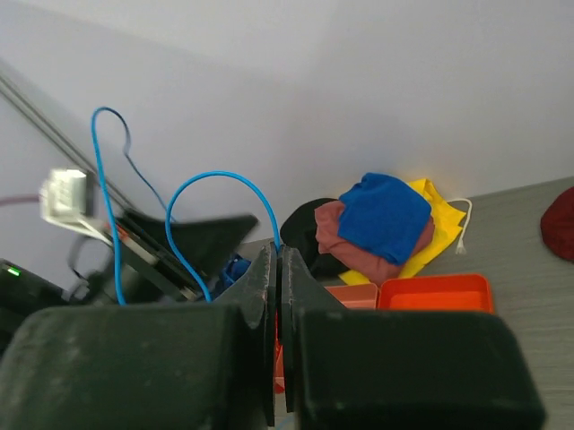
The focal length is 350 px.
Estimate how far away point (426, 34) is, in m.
0.569
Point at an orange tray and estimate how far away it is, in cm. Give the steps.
Location: (451, 291)
Endpoints: (381, 290), (490, 294)
Span in the image = √((490 − 381)² + (294 − 290)²) = 109 px
Physical span ≈ 18.6 cm
Distance from the camera = focal length × physical span / span in the image = 350 × 18.6 / 109 = 59.7 cm
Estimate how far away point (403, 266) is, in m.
0.694
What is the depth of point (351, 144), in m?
0.750
